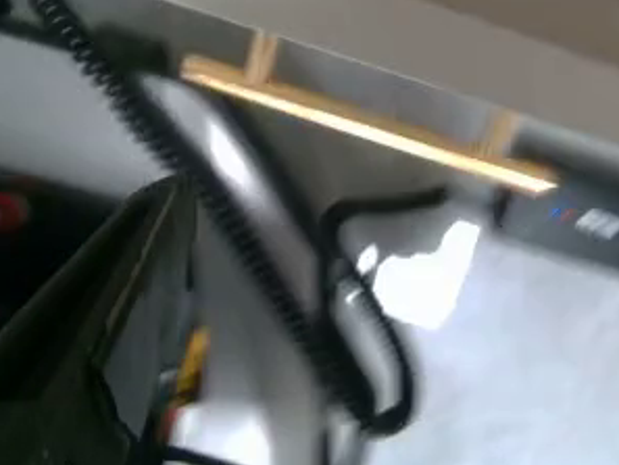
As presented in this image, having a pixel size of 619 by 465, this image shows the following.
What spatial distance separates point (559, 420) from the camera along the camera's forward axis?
0.791 m

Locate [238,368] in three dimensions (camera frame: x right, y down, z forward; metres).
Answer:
(-0.054, 0.106, 0.554)

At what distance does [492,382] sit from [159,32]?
52.5 cm

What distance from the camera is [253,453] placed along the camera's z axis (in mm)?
574

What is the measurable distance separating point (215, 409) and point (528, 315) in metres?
0.369

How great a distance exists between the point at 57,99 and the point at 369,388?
1.058ft

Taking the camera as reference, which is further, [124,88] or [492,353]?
[492,353]

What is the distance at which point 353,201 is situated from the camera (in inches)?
28.70

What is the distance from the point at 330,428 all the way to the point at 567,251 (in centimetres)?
31.5

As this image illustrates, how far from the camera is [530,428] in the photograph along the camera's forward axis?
0.799 metres

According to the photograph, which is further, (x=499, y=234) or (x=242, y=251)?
(x=499, y=234)

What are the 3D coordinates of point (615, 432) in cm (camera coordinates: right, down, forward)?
(37.1, 24.4, 78.9)

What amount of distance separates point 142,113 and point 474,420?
543mm

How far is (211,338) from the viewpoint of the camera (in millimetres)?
549

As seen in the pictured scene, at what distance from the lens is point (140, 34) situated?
679mm

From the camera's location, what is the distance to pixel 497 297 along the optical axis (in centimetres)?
74.5

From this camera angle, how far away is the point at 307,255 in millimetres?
524

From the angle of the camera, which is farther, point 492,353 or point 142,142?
point 492,353

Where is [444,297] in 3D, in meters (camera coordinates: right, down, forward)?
(0.152, 0.072, 0.753)

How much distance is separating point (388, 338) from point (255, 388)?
12.8 centimetres

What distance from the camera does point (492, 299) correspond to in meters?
0.747
